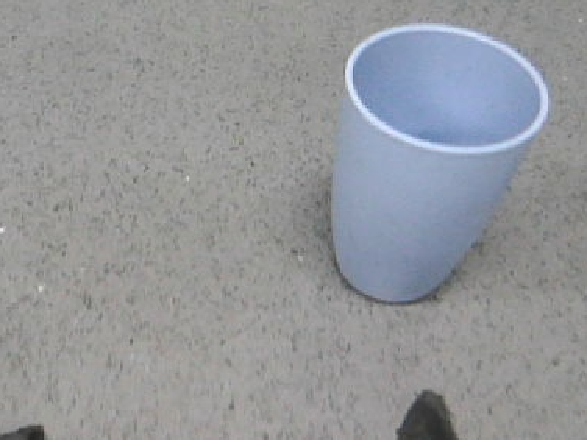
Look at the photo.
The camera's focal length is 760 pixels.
More than 0.1 m wide: is that true of the cup at (447, 106)? no
What length does the cup at (447, 106) have? Roughly is fine. approx. 0.12 m
